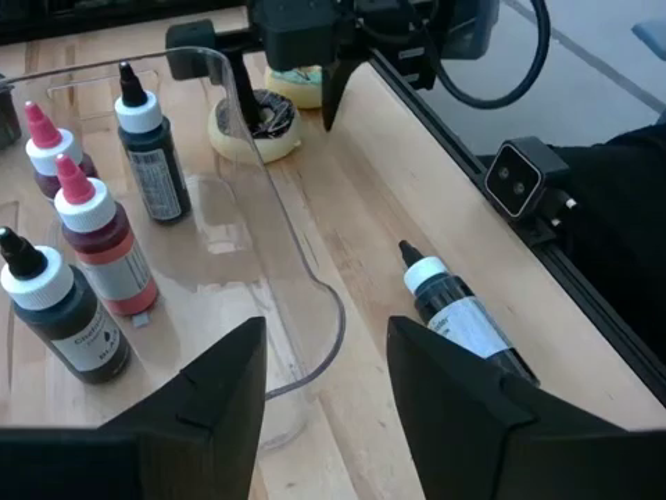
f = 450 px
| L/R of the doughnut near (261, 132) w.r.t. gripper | left |
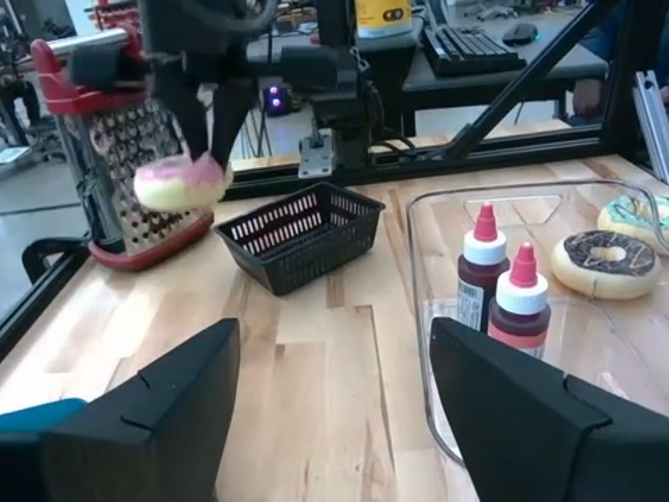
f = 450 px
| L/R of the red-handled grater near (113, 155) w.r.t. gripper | left |
